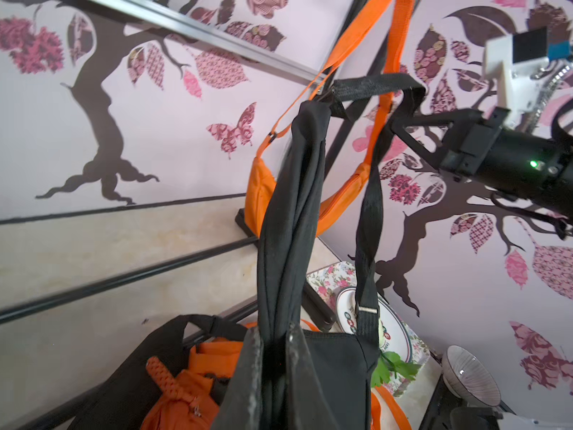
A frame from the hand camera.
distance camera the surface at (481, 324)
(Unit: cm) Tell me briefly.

I'd estimate 65.9 cm.

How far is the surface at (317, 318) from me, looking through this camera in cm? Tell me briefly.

Looks like 57.3 cm.

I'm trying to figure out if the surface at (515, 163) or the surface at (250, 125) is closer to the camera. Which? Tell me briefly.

The closer one is the surface at (515, 163).

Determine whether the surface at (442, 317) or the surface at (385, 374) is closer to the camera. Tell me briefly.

Pretty sure it's the surface at (385, 374).

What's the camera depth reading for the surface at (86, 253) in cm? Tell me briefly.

That's 45.5 cm.

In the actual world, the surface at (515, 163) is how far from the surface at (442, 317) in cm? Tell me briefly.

My estimate is 60.2 cm.

